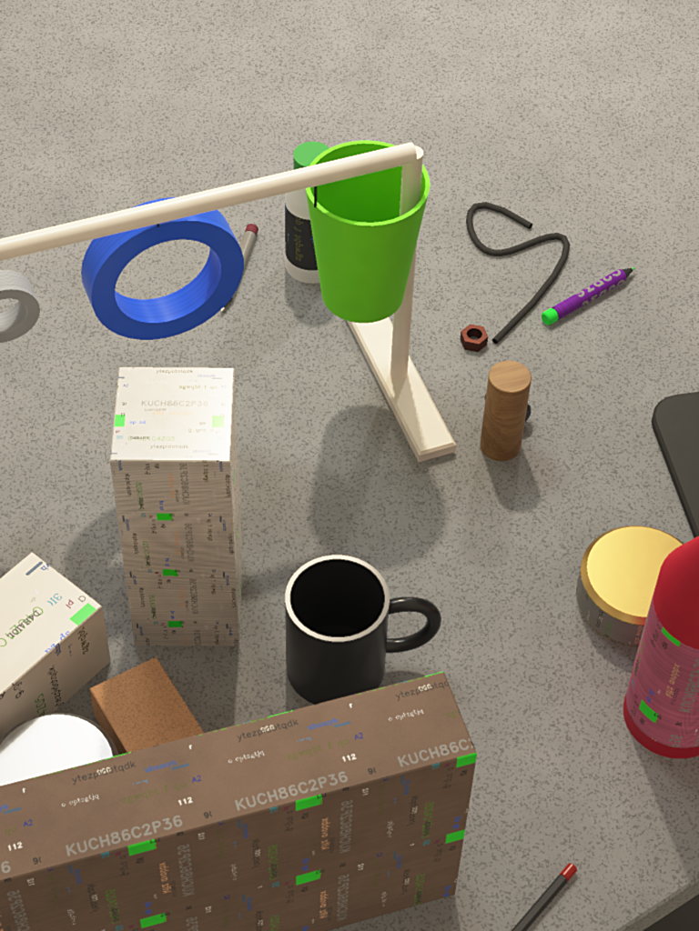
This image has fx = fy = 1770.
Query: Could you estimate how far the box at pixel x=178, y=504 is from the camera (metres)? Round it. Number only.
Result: 1.1
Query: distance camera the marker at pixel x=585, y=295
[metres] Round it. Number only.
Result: 1.4
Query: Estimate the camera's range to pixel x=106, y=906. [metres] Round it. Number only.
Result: 1.0
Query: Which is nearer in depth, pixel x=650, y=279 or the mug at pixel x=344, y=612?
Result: mug at pixel x=344, y=612
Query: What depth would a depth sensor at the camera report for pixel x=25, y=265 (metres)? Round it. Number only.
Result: 1.5
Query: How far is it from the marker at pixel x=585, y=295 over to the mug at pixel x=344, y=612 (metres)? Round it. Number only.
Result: 0.4
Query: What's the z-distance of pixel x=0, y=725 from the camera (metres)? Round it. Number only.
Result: 1.1
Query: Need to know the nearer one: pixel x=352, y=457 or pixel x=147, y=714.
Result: pixel x=147, y=714
